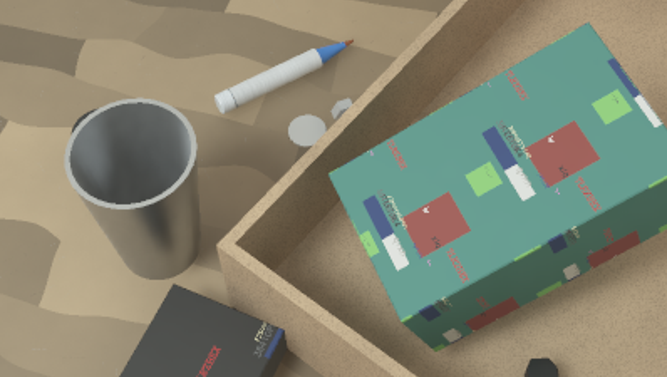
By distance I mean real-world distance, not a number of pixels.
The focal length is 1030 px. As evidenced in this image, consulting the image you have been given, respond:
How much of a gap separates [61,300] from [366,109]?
0.221 metres

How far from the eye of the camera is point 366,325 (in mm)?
610

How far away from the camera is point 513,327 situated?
23.96 inches

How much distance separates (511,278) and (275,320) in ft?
0.443

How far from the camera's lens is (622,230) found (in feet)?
1.785

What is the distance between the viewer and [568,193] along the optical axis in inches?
20.54

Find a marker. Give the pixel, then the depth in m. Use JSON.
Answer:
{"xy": [277, 77], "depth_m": 0.698}

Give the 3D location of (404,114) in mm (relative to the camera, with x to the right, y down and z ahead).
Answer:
(45, -48, 668)

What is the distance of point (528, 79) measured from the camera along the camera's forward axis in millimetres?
552

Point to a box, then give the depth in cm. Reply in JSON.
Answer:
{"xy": [515, 190], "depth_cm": 53.2}

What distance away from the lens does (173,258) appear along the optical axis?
0.610 meters

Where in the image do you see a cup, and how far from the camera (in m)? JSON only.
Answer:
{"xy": [138, 170], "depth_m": 0.620}

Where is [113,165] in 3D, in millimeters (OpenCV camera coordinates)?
(-131, -14, 604)

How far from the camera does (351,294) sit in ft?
2.038

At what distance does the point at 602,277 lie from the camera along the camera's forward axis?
24.60 inches
